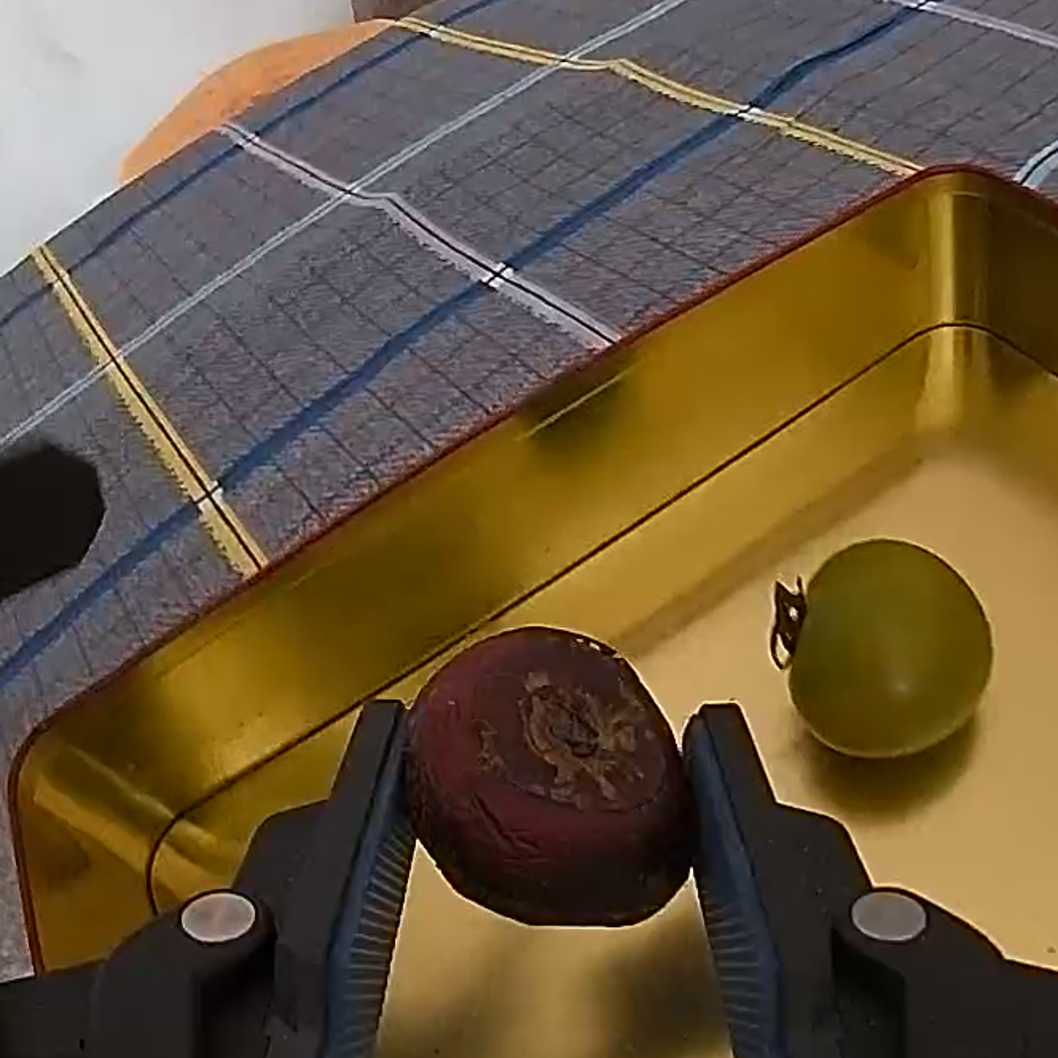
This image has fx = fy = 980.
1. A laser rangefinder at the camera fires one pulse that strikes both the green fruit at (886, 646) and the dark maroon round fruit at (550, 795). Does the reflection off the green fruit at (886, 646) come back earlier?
no
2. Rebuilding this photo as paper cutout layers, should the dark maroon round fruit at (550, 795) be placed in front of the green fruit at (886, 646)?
yes
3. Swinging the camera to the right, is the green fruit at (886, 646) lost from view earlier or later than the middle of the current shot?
later
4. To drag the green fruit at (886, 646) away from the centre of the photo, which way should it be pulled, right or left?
right
